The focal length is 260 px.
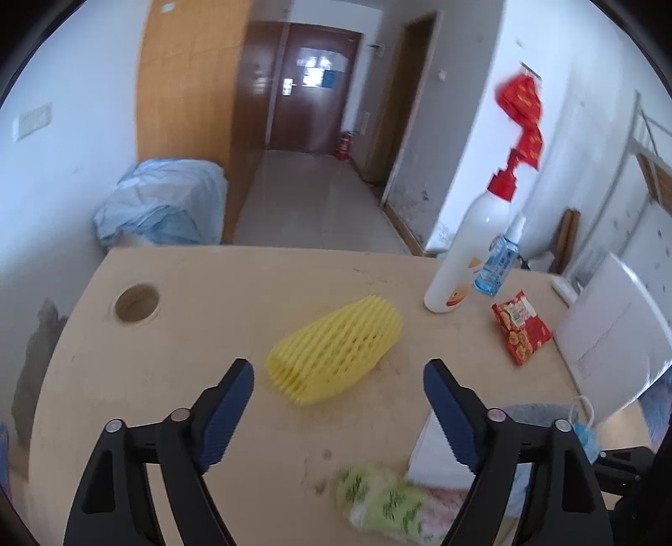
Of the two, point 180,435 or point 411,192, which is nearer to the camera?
point 180,435

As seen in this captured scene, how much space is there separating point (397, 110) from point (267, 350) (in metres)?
2.814

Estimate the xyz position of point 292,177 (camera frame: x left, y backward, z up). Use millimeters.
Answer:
(478, -2542, 1232)

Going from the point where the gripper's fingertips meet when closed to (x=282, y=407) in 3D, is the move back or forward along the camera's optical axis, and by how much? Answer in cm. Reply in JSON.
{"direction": "forward", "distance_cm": 4.8}

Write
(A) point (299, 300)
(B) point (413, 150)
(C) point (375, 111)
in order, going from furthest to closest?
(C) point (375, 111) > (B) point (413, 150) > (A) point (299, 300)

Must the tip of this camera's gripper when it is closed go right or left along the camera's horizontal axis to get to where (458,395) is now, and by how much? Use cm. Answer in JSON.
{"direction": "right", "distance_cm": 4.3}

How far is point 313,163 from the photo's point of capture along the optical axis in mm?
3027

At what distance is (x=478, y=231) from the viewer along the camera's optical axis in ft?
0.685

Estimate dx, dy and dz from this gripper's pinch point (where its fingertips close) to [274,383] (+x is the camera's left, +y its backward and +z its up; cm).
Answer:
(5.0, -6.1, -3.7)

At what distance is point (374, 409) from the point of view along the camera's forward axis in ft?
0.624

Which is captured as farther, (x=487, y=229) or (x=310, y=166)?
(x=310, y=166)

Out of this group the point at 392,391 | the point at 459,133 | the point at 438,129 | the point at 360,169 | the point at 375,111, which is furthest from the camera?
the point at 360,169

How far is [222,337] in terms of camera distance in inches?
8.32

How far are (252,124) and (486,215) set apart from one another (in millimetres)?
2056

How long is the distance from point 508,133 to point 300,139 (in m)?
2.946

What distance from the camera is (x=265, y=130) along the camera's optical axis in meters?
2.632

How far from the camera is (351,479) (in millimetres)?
145

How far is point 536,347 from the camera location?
255 millimetres

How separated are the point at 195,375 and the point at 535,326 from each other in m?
0.394

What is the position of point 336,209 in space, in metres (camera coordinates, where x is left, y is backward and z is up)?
(0.010, -2.142, 0.712)

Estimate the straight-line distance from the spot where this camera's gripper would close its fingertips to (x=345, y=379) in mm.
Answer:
55

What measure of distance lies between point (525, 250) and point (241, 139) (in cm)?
238.6

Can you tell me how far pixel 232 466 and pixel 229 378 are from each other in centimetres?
10.2

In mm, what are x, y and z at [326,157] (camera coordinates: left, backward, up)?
(161, -3351, 1930)

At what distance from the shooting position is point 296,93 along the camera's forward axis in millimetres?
2738

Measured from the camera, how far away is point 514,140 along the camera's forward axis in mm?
1122

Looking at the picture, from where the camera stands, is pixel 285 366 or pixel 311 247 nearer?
pixel 285 366
